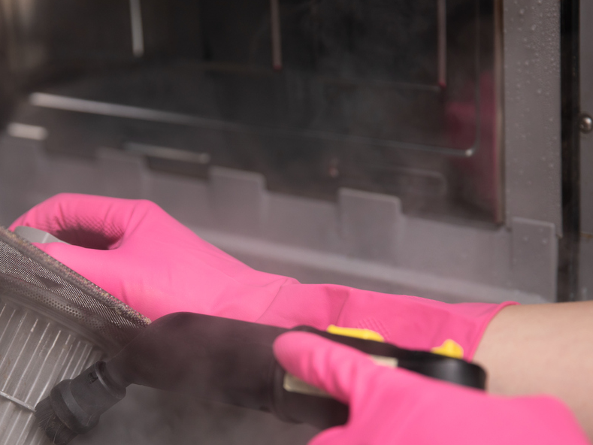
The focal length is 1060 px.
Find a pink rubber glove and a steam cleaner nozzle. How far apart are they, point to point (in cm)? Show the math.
Pink rubber glove: pixel (227, 281), depth ≈ 61.0 cm
Steam cleaner nozzle: pixel (219, 373), depth ≈ 51.0 cm
Offset in the image plane ≈ 4.8 cm
Depth offset = 61.0 − 51.0 = 10.0 cm
Straight-line distance = √(offset in the image plane² + depth offset²) = √(4.8² + 10.0²) = 11.1 cm
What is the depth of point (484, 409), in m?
0.433
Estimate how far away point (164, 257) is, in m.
0.615
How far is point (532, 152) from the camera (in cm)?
65.1
